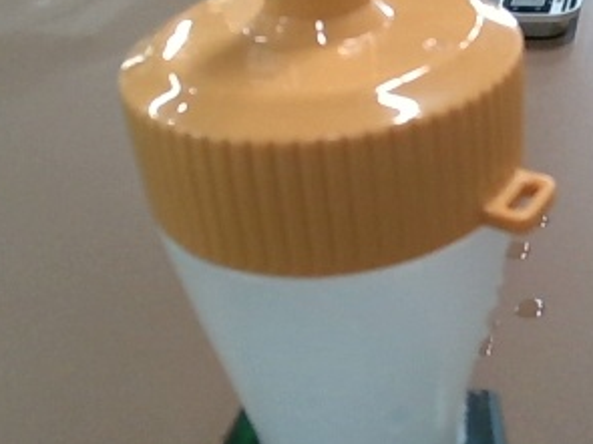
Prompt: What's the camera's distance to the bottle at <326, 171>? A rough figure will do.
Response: 8 centimetres

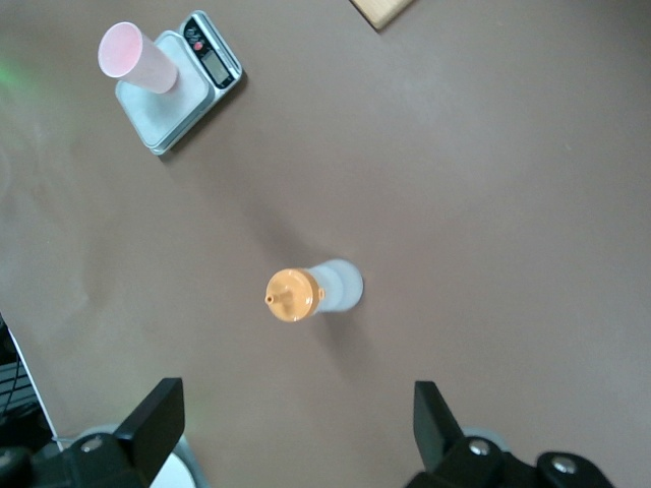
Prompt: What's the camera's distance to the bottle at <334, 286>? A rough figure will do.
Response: 45 centimetres

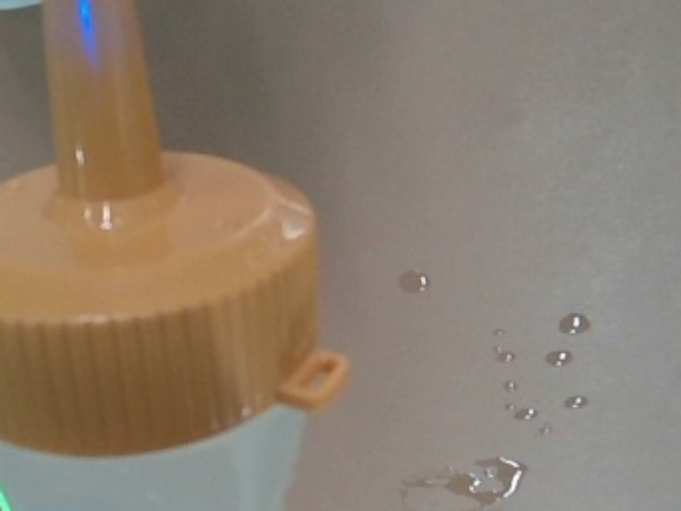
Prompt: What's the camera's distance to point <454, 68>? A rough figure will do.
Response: 28 centimetres

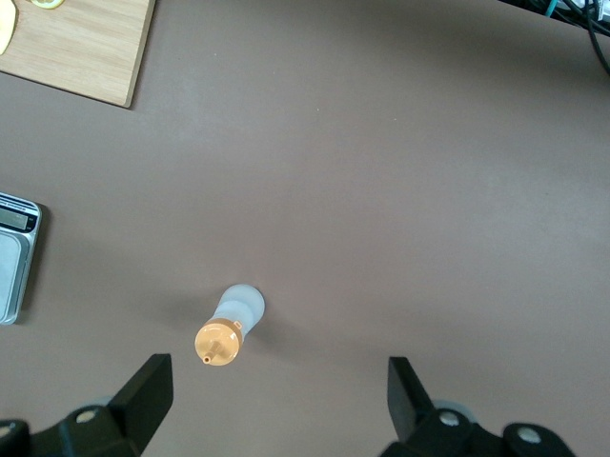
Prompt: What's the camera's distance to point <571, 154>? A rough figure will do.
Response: 56 centimetres

